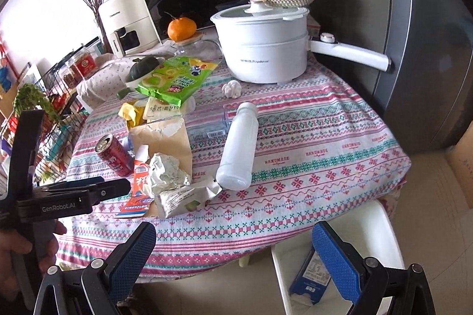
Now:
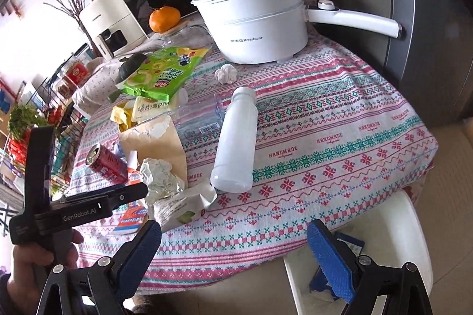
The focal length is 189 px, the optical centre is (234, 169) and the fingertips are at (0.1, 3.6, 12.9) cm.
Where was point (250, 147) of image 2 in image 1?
[251, 153]
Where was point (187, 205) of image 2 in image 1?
[194, 195]
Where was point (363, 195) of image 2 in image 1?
[341, 199]
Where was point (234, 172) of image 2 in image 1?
[238, 170]
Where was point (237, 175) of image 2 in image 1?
[240, 173]
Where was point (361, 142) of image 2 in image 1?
[343, 157]
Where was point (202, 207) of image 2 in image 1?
[207, 198]
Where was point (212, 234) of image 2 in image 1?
[212, 223]
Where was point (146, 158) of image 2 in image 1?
[157, 153]
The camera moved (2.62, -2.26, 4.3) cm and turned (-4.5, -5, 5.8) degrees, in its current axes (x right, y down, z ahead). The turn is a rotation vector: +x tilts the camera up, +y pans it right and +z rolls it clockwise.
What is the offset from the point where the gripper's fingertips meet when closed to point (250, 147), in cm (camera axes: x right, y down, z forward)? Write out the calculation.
Same point in image 1: (251, 153)
Lens distortion: small
Without the rotation = (251, 153) rotated by (4.5, 5, -5.8) degrees = (266, 135)
Disparity in x = 266 - 250 = 16 px
Pixels from centre = 266 - 234 = 32 px
Depth = (focal length × move right - pixels from centre × move ahead) / disparity = (189 × 2.62 - 32 × 4.3) / 16 = (495.18 - 137.6) / 16 = 357.58 / 16 = 22.3 cm
Right of the camera = (x - centre x) × depth / focal length = (250 - 234) × 22.3 / 189 = 1.9 cm
Down from the camera = (y - centre y) × depth / focal length = (147 - 169) × 22.3 / 189 = -2.6 cm
From the fingertips = (right, down, depth) - fingertips = (1.9, -2.6, 22.3) - (0.1, 3.6, 12.9) = (1.8, -6.2, 9.4) cm
Between the fingers? no
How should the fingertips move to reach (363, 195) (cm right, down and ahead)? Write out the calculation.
Same point in image 1: (341, 199)
Lens distortion: too large to triangulate
Depth ≈ 18.4 cm
Right of the camera ≈ 15.2 cm
Down from the camera ≈ 3.1 cm
From the fingertips = (right, down, depth) - fingertips = (15.2, 3.1, 18.4) - (0.1, 3.6, 12.9) = (15.1, -0.5, 5.5) cm
Between the fingers? no
